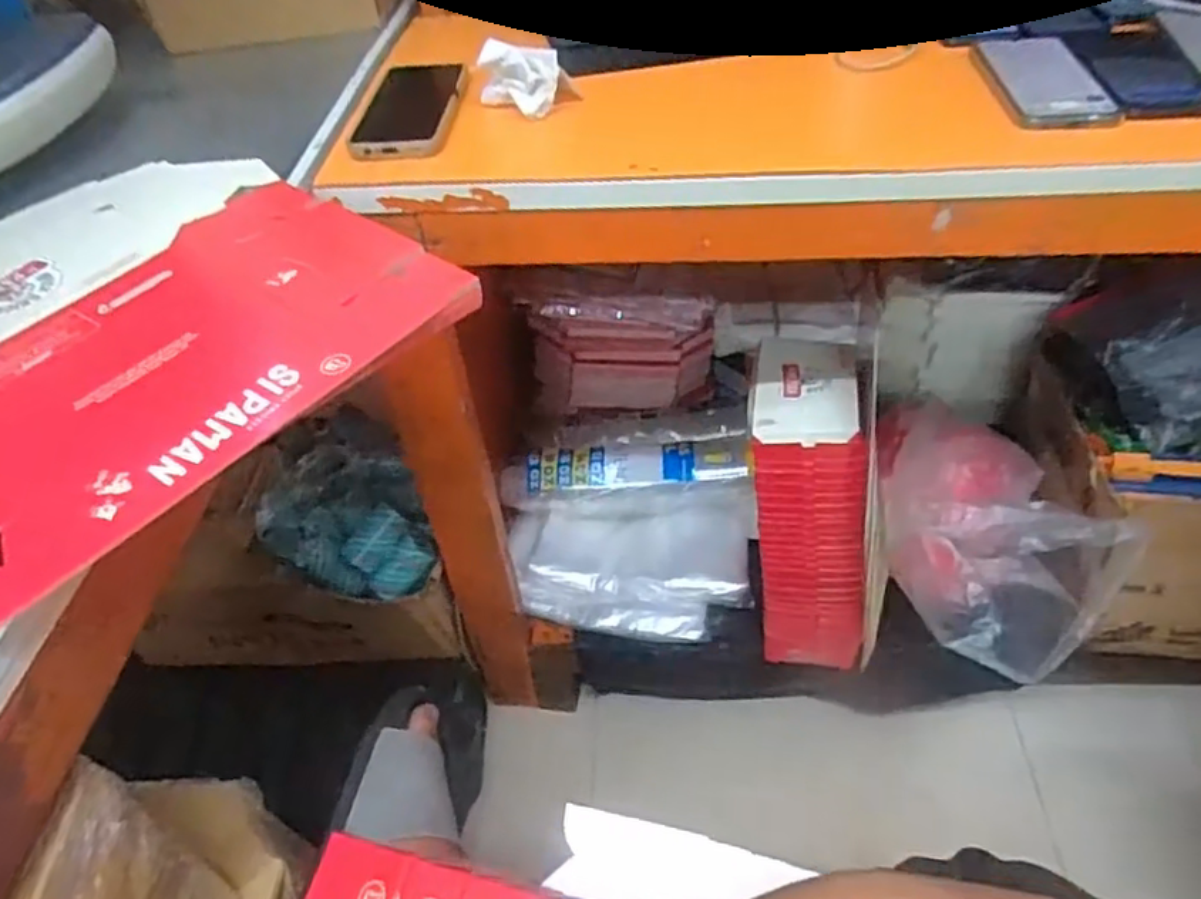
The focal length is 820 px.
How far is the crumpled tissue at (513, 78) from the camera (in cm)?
71.4
